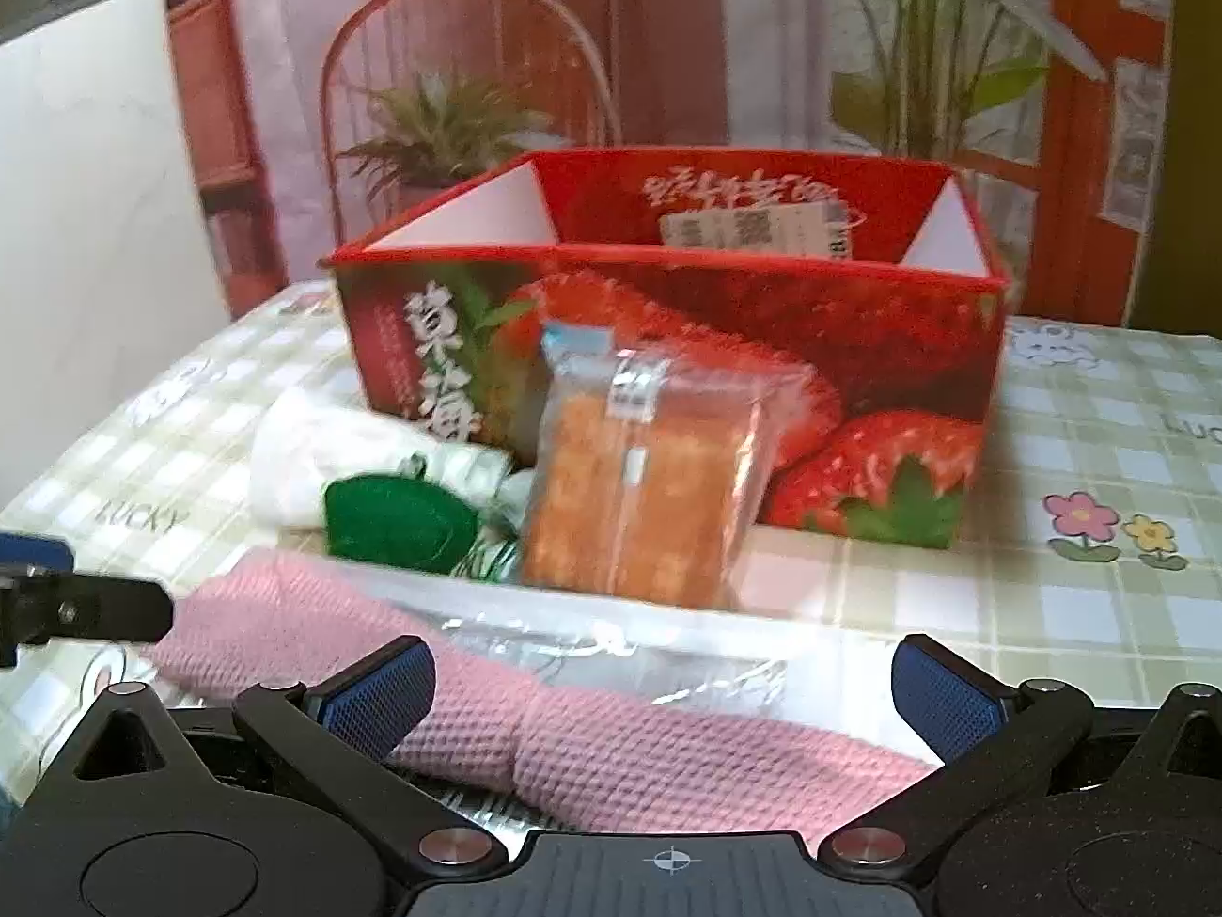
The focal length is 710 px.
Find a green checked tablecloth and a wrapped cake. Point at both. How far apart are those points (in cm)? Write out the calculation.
Green checked tablecloth: pixel (1167, 570), depth ≈ 27.5 cm
Wrapped cake: pixel (640, 496), depth ≈ 26.0 cm
Difference in the image plane ≈ 25.4 cm
Depth difference = 27.5 − 26.0 = 1.5 cm
Total distance = √(difference in the image plane² + depth difference²) = √(25.4² + 1.5²) = 25.4 cm
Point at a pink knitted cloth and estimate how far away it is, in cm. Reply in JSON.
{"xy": [602, 740], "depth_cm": 18.5}
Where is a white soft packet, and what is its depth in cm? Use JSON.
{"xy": [320, 448], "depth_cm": 31.8}
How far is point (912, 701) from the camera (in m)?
0.119
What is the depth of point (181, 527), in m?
0.350
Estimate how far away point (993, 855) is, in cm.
5.1
